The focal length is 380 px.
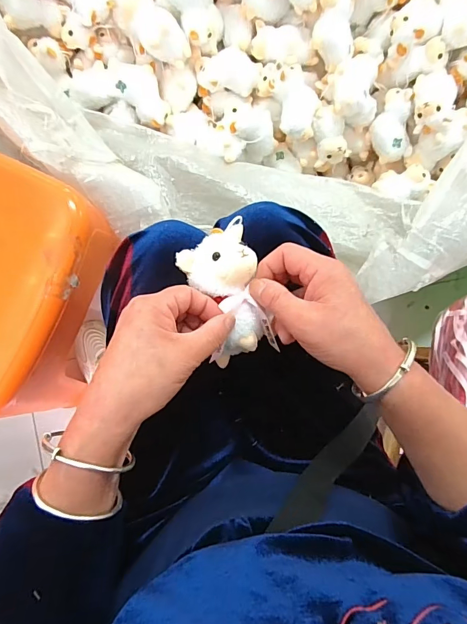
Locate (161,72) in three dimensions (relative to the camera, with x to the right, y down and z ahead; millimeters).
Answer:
(-134, -444, 700)

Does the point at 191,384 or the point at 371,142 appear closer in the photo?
the point at 191,384

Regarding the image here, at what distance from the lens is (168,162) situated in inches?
24.86

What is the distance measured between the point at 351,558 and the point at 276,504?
0.228ft

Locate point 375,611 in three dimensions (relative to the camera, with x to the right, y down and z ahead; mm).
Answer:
(82, 174, 219)

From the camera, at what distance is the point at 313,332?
0.281 meters

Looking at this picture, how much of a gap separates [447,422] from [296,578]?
0.514 feet

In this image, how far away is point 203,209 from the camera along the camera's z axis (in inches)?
26.11

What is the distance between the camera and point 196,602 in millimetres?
243

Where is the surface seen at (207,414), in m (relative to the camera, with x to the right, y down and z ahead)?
(-0.028, 0.112, 0.413)

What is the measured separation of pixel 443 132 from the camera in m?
0.668

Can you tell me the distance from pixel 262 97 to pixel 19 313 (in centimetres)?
61.4

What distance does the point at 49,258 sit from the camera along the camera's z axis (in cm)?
47.1

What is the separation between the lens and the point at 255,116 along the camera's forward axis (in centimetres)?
69.6

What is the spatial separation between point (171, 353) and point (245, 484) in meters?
0.182

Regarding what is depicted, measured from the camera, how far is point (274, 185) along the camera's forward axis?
2.182 ft

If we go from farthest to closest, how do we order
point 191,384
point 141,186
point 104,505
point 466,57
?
point 466,57 → point 141,186 → point 191,384 → point 104,505

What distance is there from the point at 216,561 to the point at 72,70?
0.823m

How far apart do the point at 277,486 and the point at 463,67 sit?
2.540 feet

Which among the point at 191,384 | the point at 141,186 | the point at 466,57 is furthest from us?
the point at 466,57

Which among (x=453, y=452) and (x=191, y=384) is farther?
(x=191, y=384)

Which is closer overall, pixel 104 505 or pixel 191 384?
pixel 104 505

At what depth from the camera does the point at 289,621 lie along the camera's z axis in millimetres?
221
